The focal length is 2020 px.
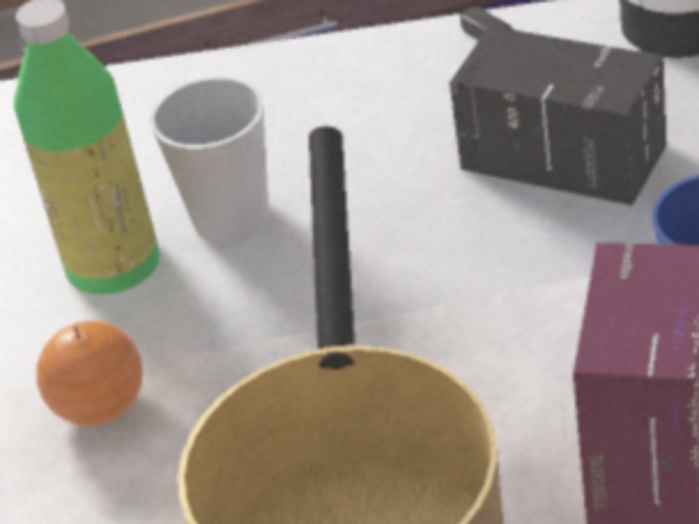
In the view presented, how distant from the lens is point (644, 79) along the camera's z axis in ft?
4.284

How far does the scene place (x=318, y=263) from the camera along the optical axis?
1176mm

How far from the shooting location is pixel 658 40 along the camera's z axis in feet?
4.719

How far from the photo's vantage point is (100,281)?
133.1 centimetres

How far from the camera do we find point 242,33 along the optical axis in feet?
8.063

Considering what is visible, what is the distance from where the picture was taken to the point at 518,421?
120.4cm

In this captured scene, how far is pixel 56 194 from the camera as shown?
4.217ft
